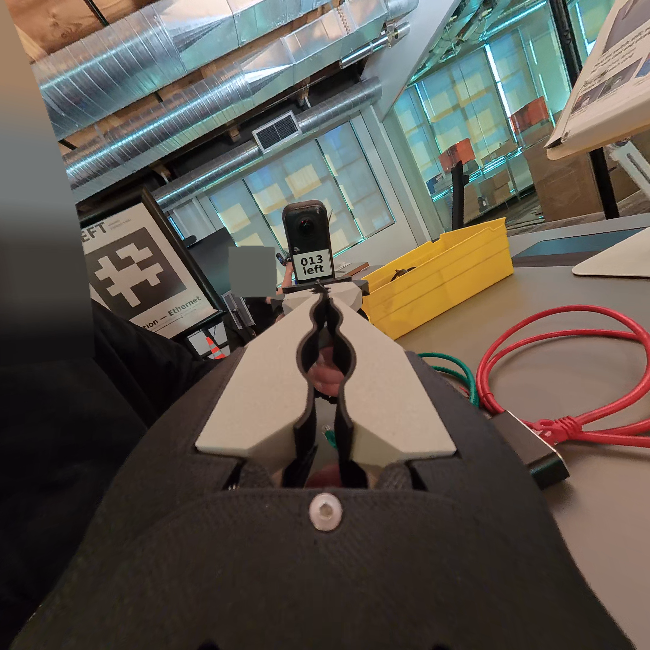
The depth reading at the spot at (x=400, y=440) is 6.6 centimeters.
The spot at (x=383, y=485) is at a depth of 5.7 centimeters.
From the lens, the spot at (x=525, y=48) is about 449.7 centimeters away.
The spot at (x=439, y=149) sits 497.2 centimeters from the camera.
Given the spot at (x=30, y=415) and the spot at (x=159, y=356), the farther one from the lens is the spot at (x=159, y=356).
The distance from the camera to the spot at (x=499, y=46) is 454.4 centimeters.
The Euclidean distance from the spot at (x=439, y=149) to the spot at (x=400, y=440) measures 622.2 centimeters.
